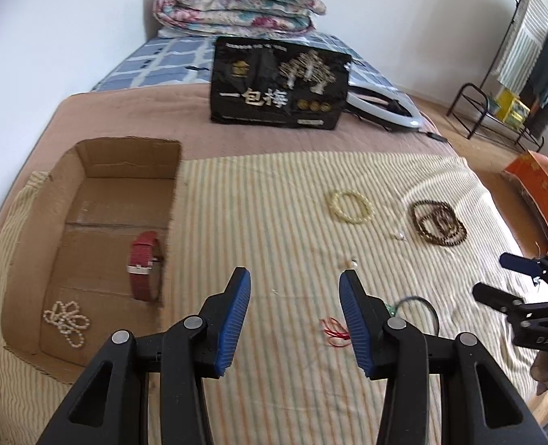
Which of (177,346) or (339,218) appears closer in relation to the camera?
(177,346)

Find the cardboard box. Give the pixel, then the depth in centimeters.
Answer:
(88, 150), 25.2 centimeters

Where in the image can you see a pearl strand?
(66,322)

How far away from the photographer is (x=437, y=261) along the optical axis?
0.957 feet

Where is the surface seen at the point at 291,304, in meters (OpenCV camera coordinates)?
(0.017, 0.081, 0.239)

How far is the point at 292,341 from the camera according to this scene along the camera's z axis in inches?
8.54

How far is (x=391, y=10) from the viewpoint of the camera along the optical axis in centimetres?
108.2

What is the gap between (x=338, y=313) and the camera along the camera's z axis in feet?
0.78

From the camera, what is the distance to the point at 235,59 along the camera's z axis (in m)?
0.34

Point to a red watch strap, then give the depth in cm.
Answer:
[144,266], 18.1 cm

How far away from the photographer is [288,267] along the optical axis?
263mm

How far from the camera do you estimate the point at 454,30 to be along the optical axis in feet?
3.62

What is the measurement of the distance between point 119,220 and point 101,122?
0.27m

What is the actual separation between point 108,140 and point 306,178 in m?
0.27

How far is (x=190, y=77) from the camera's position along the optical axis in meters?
0.53

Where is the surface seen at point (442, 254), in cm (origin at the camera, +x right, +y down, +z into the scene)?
(24.1, 4.9, 30.0)

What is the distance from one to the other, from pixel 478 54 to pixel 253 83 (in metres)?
2.30

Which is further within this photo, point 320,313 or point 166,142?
point 166,142

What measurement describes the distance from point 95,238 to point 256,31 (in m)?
1.07

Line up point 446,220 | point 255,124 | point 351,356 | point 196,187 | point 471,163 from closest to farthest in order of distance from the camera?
point 351,356, point 196,187, point 446,220, point 255,124, point 471,163
